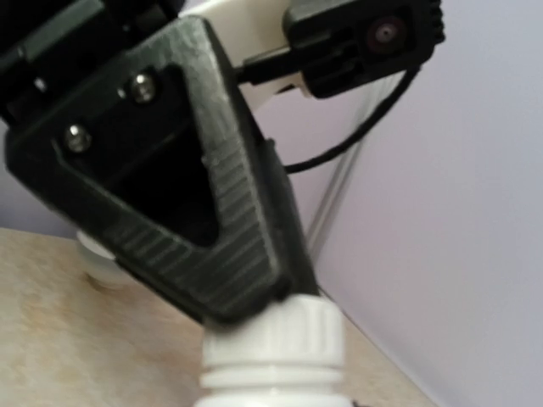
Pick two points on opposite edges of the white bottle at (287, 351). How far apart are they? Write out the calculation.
Real span ≈ 2.7 cm
Opposite edges: (204, 351), (344, 351)
Span in the image = 344 − 204 = 140 px
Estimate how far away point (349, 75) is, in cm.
14.6
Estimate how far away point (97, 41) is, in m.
0.113
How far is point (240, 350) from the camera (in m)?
0.074
